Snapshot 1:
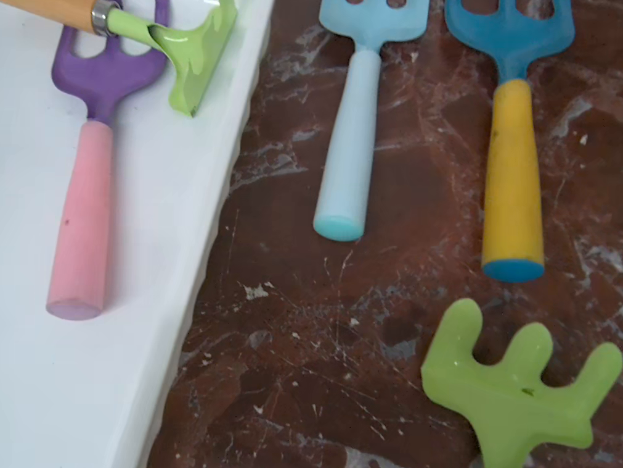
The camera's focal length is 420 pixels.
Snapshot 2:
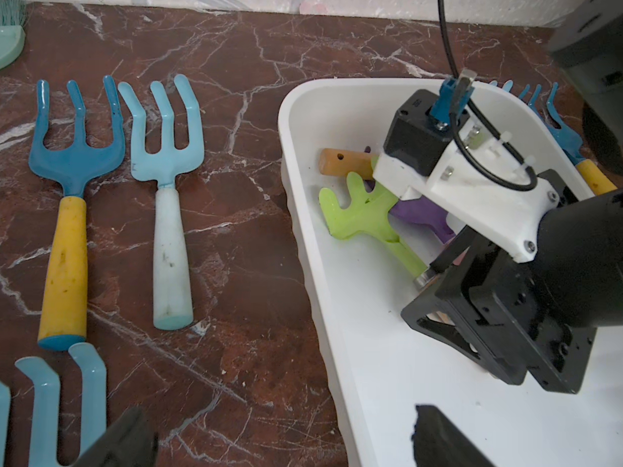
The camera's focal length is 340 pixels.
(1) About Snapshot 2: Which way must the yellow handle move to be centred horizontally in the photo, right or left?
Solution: Right
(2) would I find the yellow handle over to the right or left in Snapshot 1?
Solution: Right
